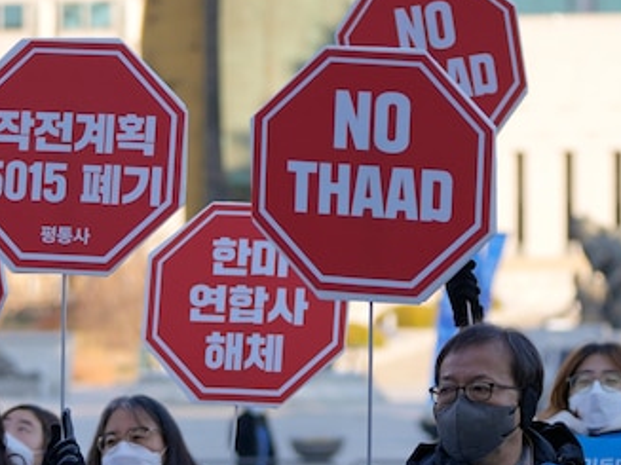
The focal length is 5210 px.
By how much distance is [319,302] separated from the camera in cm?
1641

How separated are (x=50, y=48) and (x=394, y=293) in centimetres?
245

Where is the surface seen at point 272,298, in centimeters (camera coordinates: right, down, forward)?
(-12, 21, 1650)

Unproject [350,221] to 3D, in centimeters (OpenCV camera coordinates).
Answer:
(9, -3, 1232)

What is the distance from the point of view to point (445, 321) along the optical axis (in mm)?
26983

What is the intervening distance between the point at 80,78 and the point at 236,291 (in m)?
2.21

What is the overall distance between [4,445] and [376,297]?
3.28 feet

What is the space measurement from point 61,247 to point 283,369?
240 cm

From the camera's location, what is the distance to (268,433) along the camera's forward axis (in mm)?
51126

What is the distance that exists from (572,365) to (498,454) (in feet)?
15.4

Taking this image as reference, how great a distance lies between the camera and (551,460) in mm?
10869

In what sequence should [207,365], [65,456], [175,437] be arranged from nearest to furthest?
[65,456] → [175,437] → [207,365]

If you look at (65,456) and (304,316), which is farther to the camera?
(304,316)

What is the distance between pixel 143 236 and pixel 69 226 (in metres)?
0.23

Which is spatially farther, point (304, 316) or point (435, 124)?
point (304, 316)

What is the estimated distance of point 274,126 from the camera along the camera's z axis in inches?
486

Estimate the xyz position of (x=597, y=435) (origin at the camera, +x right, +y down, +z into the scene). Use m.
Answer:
(0.83, 0.59, 15.15)

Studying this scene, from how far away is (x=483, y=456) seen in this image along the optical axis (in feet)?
34.7

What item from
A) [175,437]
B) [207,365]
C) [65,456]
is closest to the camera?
[65,456]

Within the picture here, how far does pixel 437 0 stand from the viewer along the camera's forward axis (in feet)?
51.5

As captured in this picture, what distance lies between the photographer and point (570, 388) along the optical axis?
50.6 ft

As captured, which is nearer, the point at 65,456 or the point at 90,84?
the point at 65,456

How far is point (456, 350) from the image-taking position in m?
10.7
